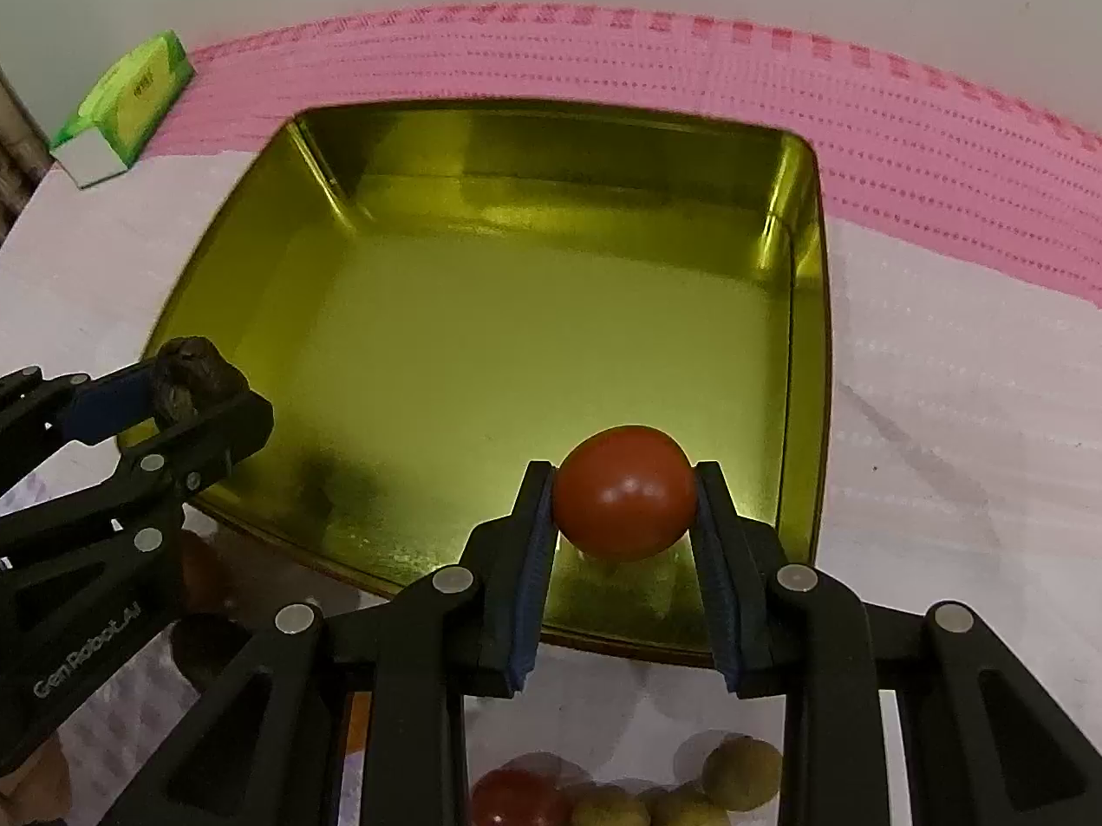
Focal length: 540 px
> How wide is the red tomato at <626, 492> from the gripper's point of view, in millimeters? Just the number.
29
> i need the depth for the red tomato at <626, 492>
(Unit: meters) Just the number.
0.10
